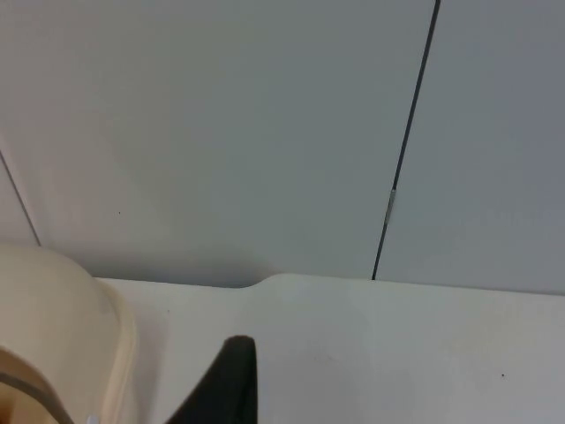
Can you tell how far pixel (128, 59) is from the camera?
a. 0.442 m
b. 0.106 m
c. 0.217 m
d. 0.901 m
a
Checking: how far is pixel (395, 76) from my camera right now?
a. 0.259 m
b. 0.428 m
b
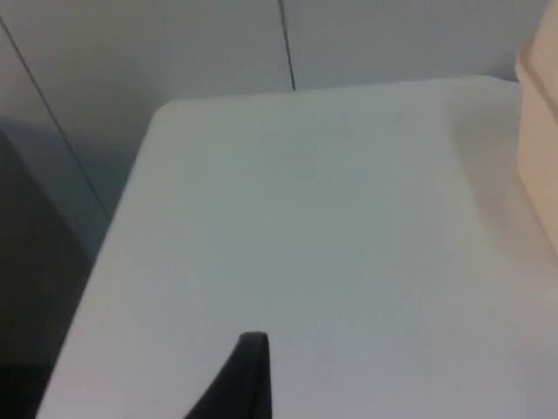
Can you tell how far pixel (489, 278) is from the camera?
a. 0.764 m
b. 0.513 m
c. 0.344 m
d. 1.138 m
b
Checking: how far is pixel (147, 202) from my camera right now?
a. 1.323 m
b. 0.661 m
b
